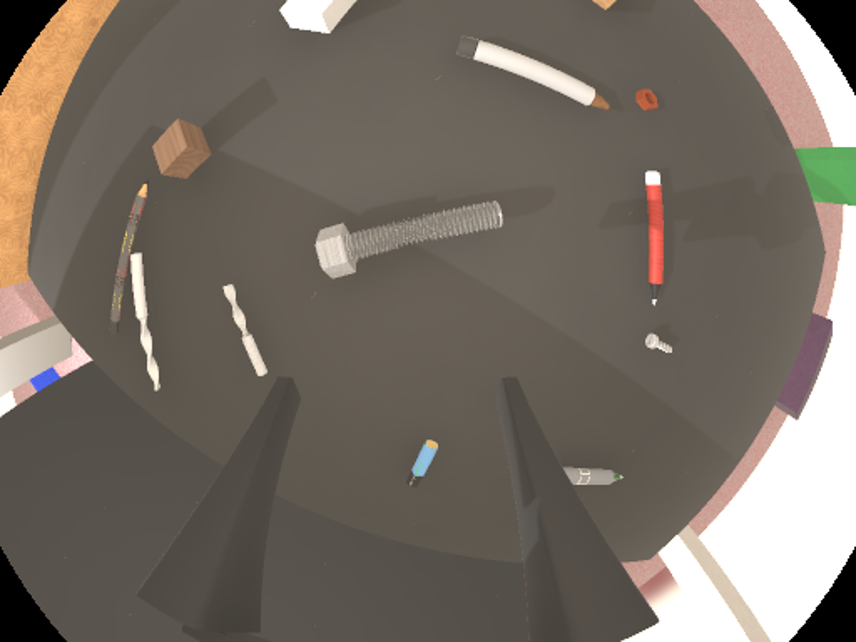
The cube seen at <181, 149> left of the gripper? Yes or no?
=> Yes
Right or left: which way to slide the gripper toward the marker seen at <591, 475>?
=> Right
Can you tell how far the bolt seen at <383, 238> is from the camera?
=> 155 millimetres
